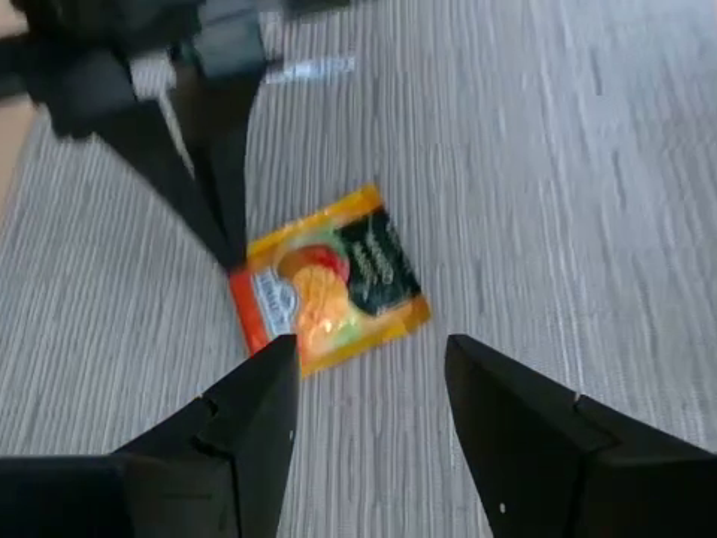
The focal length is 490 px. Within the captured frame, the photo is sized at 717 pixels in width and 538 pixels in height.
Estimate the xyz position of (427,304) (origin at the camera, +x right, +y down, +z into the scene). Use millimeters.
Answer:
(27, 14, 193)

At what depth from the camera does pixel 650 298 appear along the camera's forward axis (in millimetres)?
178

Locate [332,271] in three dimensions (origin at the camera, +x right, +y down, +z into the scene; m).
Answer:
(-0.011, 0.001, 0.204)

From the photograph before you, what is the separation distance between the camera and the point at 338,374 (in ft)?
0.62

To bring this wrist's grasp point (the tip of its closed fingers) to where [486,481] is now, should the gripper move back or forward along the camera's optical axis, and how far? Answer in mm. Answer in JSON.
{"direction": "back", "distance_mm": 23}

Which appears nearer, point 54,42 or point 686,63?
point 54,42

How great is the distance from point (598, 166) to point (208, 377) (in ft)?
0.60

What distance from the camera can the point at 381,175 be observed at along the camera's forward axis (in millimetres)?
219

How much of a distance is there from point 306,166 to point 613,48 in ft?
0.48

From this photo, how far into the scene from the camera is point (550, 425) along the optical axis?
0.217ft

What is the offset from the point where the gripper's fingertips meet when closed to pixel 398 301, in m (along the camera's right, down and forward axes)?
(0.011, -0.006, 0.085)

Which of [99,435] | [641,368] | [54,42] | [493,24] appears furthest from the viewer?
[493,24]

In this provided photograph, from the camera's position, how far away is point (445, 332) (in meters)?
0.19

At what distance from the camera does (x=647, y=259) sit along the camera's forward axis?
7.23 inches

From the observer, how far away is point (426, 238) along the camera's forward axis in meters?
0.20

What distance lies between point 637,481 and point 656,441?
0.046 ft

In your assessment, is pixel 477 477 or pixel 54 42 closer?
pixel 477 477

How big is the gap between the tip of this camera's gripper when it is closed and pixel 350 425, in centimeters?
8.2

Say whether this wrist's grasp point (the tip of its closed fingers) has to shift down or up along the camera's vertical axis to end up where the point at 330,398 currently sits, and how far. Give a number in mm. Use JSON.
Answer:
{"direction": "down", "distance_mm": 31}

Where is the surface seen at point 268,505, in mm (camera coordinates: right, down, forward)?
(-14, 38, 76)

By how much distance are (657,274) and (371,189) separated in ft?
0.38

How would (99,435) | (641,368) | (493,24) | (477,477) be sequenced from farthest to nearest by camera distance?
1. (493,24)
2. (99,435)
3. (641,368)
4. (477,477)

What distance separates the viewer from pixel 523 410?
7.2cm

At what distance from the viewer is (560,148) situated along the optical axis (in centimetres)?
20.7

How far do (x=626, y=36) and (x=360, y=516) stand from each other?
0.23m

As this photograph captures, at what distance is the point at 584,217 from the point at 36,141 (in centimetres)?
29.6

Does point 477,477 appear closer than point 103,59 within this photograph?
Yes
